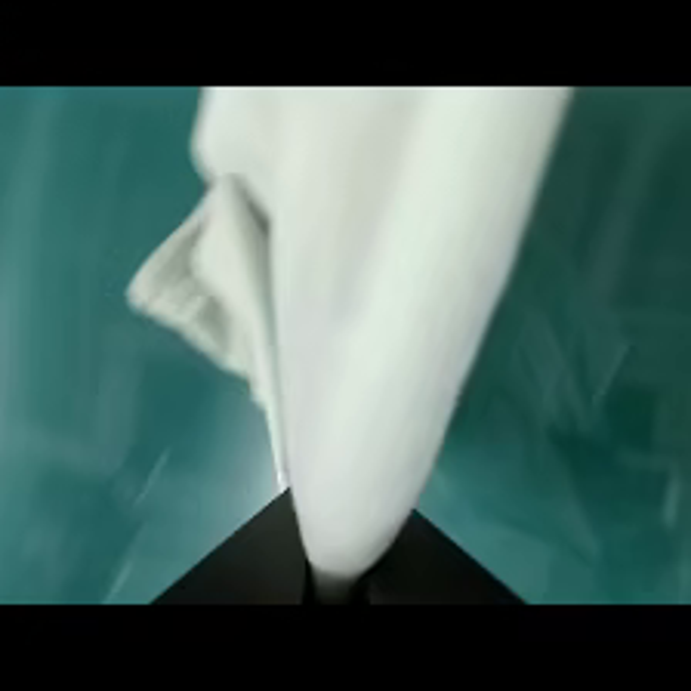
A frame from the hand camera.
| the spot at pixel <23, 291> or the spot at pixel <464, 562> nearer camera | The spot at pixel <464, 562>. |
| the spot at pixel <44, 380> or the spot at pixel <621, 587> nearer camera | The spot at pixel <621, 587>. |
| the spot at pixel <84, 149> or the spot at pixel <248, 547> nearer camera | The spot at pixel <248, 547>. |
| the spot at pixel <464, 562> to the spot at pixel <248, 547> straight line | 3.6 centimeters. |
